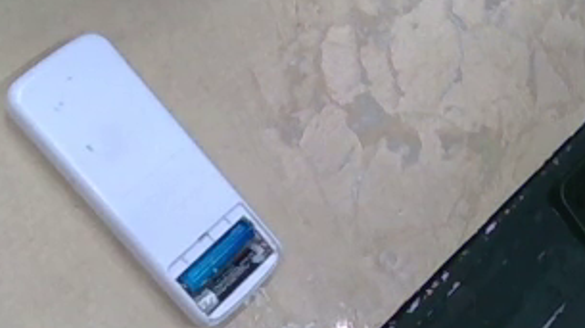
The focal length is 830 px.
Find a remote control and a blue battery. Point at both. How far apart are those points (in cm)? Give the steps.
Remote control: at (139, 175), depth ~ 35.4 cm
Blue battery: at (221, 257), depth ~ 37.0 cm
Difference across the image ~ 4.9 cm
Depth difference = 37.0 - 35.4 = 1.6 cm
Total distance = sqrt(difference across the image**2 + depth difference**2) = sqrt(4.9**2 + 1.6**2) = 5.2 cm
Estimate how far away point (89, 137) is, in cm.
34.6
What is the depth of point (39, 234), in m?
0.35
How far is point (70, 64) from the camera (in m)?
0.35
